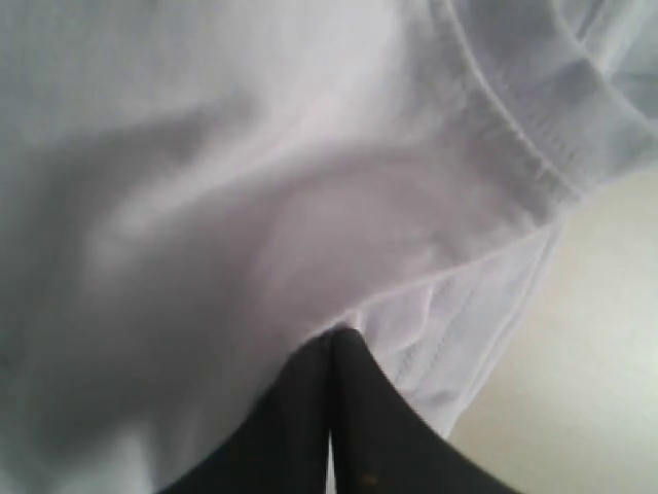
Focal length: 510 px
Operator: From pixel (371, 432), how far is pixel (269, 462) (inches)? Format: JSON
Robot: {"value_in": 0.6}
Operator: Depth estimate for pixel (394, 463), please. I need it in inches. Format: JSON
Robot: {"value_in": 2.6}
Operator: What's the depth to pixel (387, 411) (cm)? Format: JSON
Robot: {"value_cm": 8.2}
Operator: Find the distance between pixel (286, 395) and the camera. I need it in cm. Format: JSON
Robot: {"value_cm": 8.6}
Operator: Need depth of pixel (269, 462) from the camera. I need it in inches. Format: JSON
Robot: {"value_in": 2.6}
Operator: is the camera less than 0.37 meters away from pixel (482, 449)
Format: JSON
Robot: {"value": true}
